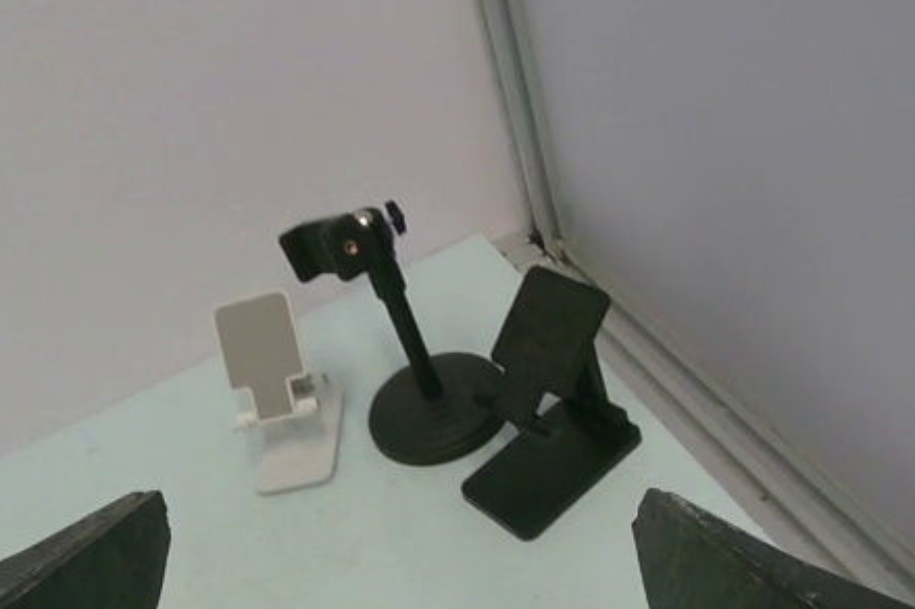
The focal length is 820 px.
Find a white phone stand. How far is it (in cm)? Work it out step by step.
Pixel: (297, 401)
Endpoints: (265, 294), (304, 484)
Span in the image = √((304 − 265)² + (484 − 294)²) = 194 px
True span ≈ 14.5 cm
Distance = focal length × true span ÷ span in the image = 820 × 14.5 ÷ 194 = 61.3 cm
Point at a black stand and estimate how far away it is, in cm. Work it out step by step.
Pixel: (565, 447)
Endpoints: (530, 539), (593, 288)
Span in the image = √((593 − 530)² + (539 − 288)²) = 259 px
True span ≈ 15.9 cm
Distance = focal length × true span ÷ span in the image = 820 × 15.9 ÷ 259 = 50.3 cm
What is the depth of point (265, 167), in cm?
70.5
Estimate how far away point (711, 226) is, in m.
0.53
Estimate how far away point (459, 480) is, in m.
0.57
